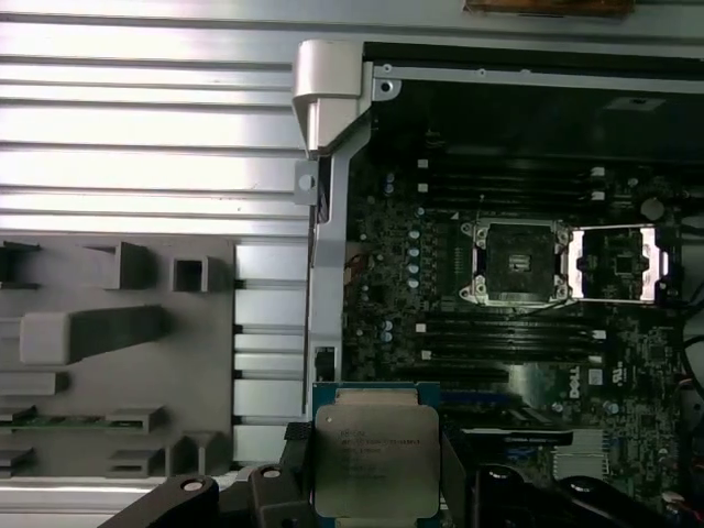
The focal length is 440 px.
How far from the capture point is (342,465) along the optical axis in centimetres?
14.8

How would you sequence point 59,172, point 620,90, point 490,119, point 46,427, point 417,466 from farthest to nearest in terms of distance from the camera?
point 59,172
point 46,427
point 490,119
point 620,90
point 417,466

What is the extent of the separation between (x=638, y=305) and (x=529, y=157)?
15.8cm

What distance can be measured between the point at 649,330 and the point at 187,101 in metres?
0.456

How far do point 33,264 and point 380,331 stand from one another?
0.309 m

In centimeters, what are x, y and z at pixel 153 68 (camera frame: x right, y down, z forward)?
(-18.0, -18.3, 39.7)

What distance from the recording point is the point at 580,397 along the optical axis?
0.369m

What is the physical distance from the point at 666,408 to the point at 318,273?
344 mm

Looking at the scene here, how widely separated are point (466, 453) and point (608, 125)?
0.268m

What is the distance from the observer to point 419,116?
0.287 meters

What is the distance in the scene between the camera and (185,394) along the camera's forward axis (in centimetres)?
37.7

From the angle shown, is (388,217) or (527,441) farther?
(388,217)

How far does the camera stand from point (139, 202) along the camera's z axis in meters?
0.391

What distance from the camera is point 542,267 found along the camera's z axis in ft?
1.214

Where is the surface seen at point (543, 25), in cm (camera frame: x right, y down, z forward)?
(18.3, -23.0, 40.8)

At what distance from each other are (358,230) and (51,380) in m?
0.287

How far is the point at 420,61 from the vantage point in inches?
8.90

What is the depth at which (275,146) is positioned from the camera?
395mm

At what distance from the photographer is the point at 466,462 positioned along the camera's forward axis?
123 mm

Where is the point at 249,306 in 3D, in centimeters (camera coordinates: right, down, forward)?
(-8.9, 3.3, 38.8)

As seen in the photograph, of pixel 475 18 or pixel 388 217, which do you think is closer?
pixel 388 217

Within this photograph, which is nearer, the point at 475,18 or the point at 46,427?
the point at 46,427

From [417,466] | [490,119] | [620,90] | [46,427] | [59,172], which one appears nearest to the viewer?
[417,466]
